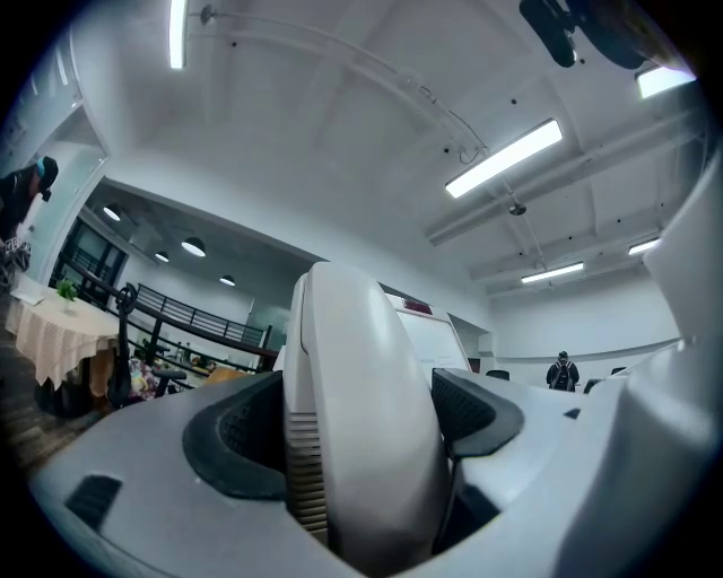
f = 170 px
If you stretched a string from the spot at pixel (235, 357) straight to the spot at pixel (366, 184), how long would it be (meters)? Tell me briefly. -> Best guess: 6.81 meters.
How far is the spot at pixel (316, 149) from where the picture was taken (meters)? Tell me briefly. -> Somewhere near 2.20 meters.
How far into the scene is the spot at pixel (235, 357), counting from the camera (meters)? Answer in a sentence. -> Its depth is about 5.13 meters.
